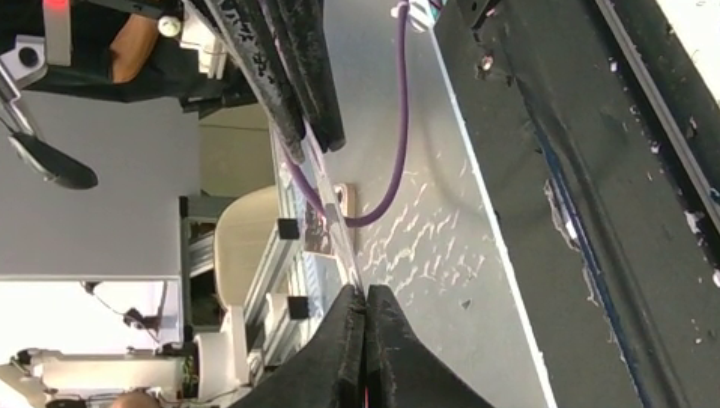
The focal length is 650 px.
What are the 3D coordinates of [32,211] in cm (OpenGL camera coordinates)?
(-106.1, -2.5, -211.5)

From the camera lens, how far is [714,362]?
25.1 centimetres

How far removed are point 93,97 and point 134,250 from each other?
0.713m

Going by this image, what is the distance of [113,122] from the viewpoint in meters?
2.288

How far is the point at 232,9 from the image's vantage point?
0.116 metres

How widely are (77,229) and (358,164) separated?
1.780 metres

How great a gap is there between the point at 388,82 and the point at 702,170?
330mm

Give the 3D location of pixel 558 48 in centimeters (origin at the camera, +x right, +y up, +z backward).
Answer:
(10.7, 8.3, -34.9)

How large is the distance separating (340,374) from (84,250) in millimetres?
2230

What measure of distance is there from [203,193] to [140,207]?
219mm

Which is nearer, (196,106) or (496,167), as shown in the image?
(496,167)

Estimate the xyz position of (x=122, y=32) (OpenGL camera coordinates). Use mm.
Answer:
(-520, 375, -1432)

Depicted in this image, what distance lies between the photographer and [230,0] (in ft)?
0.378

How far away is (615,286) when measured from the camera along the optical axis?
0.988 feet

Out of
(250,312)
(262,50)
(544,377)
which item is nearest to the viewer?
(262,50)

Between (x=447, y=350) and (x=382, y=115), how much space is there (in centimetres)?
22.1

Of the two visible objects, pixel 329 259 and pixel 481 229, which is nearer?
pixel 481 229

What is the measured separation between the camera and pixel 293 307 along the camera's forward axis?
29.12 inches

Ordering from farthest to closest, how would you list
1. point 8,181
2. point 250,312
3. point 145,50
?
point 8,181 > point 145,50 > point 250,312

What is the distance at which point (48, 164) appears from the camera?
731mm

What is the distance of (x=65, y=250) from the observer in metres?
2.107

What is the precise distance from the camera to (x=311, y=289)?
725 mm
